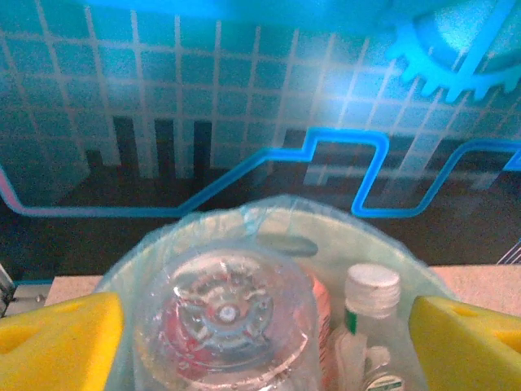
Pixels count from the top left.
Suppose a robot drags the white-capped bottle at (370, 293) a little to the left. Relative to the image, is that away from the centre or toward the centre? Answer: toward the centre
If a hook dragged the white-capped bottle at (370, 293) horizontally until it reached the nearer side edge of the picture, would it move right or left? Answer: right
